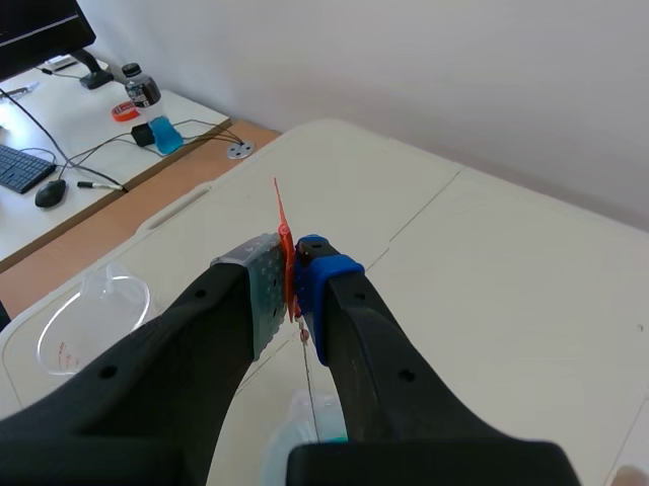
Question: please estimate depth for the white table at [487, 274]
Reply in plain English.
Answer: About 0.384 m from the camera.

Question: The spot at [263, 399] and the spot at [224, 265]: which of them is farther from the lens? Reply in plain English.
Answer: The spot at [263, 399], it's more distant.

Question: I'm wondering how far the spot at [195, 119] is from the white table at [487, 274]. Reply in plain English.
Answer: Estimated: 0.982 m.

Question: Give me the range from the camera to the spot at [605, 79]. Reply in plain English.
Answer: 0.451 m or so.

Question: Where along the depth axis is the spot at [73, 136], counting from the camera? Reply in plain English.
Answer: I'd say 1.164 m.

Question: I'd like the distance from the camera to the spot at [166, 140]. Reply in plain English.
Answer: Around 1.010 m.

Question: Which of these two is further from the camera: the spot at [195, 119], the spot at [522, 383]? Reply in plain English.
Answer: The spot at [195, 119] sits farther back.

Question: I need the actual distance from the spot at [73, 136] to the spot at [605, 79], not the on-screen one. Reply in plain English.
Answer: About 1.302 m, straight-line.

